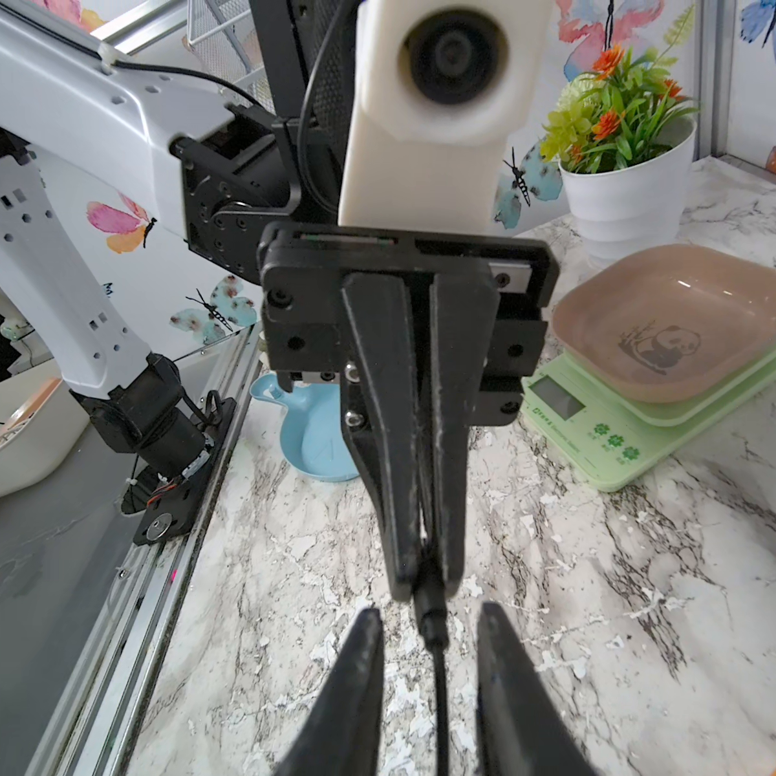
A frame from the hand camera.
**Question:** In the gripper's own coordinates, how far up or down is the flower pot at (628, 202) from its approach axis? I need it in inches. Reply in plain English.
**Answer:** Roughly 1.9 inches up.

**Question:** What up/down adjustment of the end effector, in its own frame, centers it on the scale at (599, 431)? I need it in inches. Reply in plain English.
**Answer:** It's 3.6 inches down in the gripper's frame.

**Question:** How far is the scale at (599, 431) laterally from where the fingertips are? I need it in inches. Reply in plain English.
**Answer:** 5.4 inches to the right, approximately.

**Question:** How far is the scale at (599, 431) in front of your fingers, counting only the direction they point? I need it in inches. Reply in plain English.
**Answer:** 8.8 inches.

